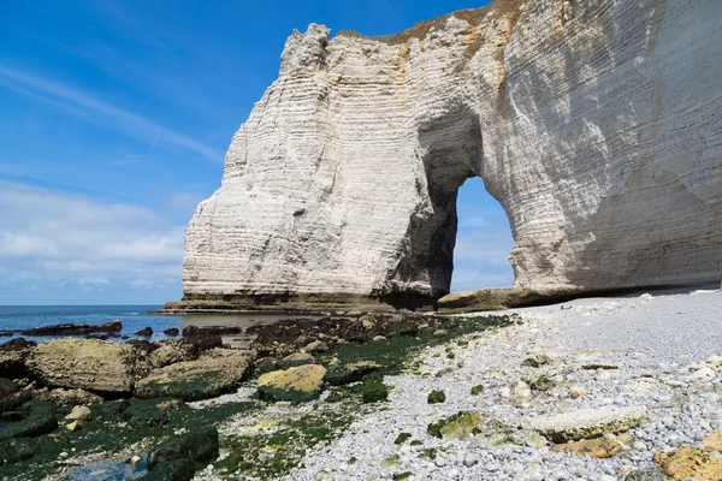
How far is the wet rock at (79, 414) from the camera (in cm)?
594.5
